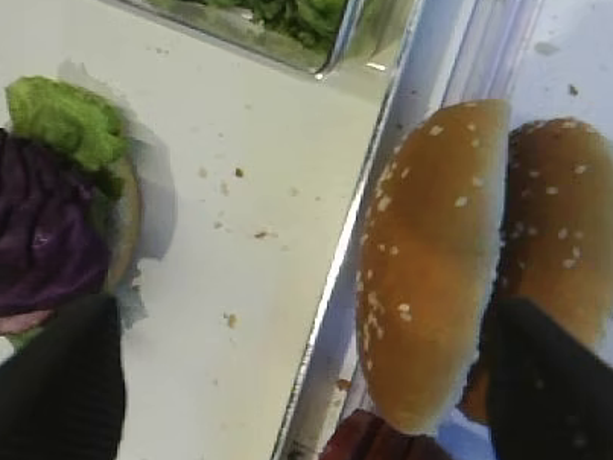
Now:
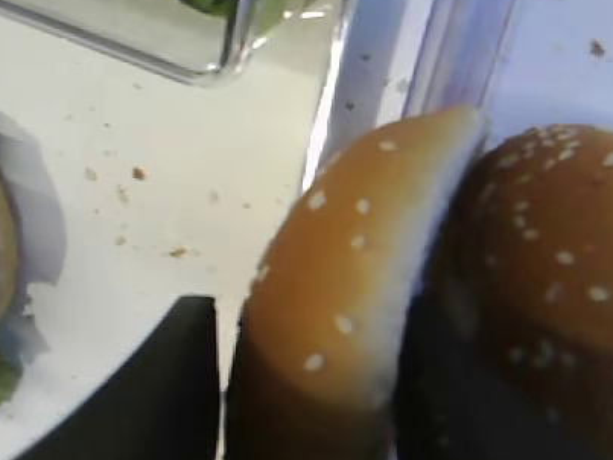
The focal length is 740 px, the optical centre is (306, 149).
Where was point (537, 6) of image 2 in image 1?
[533, 60]
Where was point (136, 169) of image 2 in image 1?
[237, 169]
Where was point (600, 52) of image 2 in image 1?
[574, 93]
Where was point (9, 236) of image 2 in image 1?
[135, 216]
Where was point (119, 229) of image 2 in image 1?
[218, 215]
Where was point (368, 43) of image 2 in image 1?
[416, 82]
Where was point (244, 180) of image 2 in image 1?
[317, 179]
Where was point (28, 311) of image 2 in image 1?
[135, 282]
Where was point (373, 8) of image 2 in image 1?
[421, 58]
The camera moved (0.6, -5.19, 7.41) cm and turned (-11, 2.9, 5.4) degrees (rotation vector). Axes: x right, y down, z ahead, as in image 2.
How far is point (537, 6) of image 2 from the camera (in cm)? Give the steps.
Match in image 1: (533, 60)
Lens distortion: small
Corrected for the turn = (533, 60) rotated by (11, -2.9, -5.4) degrees = (485, -107)
Disparity in y = -107 - 6 = -113 px
Pixels from centre = -107 - 149 = -256 px
Depth = (focal length * move down - pixels from centre * move ahead) / disparity = (740 * (-5.19) - (-256) * 7.41) / (-113) = (-3840.6 - (-1896.96)) / (-113) = -1943.64 / (-113) = 17.2 cm
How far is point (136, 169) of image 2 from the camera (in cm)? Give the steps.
Match in image 1: (237, 169)
Lens distortion: small
Corrected for the turn = (237, 169) rotated by (11, -2.9, -5.4) degrees = (193, 34)
Disparity in y = 34 - 169 = -135 px
Pixels from centre = 34 - 149 = -115 px
Depth = (focal length * move down - pixels from centre * move ahead) / disparity = (740 * (-5.19) - (-115) * 7.41) / (-135) = (-3840.6 - (-852.15)) / (-135) = -2988.45 / (-135) = 22.1 cm
